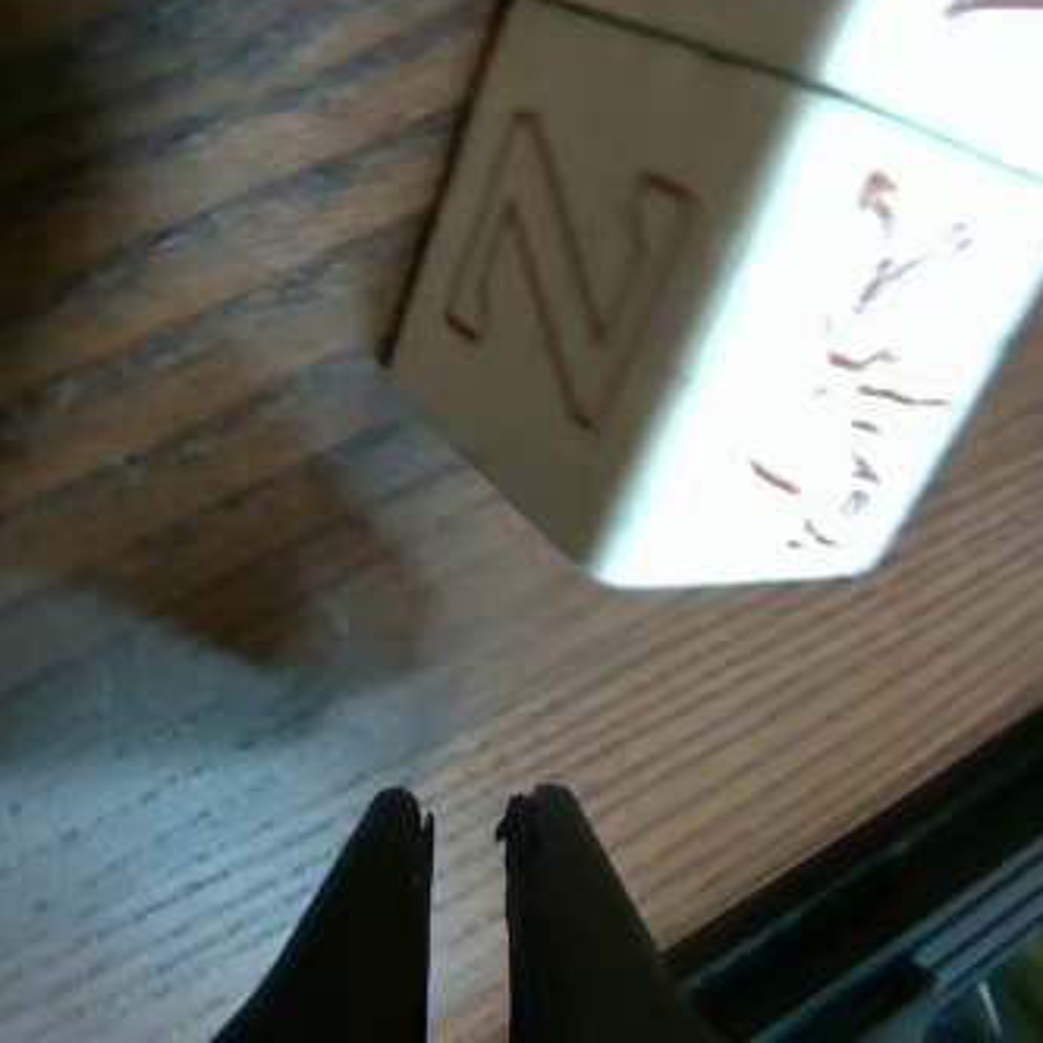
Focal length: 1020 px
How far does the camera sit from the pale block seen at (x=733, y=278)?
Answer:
5.5 centimeters or so.
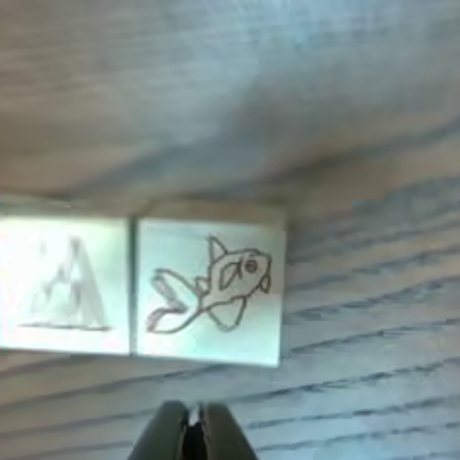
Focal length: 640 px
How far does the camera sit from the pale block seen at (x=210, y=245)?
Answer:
12.8 centimeters or so.
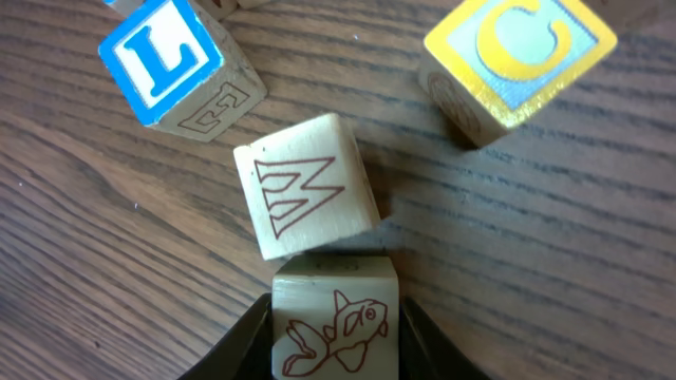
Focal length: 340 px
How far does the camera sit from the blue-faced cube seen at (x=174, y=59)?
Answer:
9.1 centimeters or so.
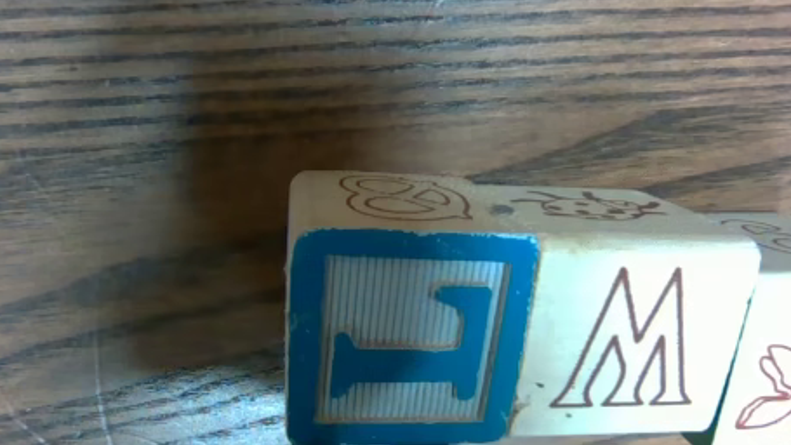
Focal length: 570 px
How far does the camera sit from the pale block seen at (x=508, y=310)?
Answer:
6.9 centimeters or so.
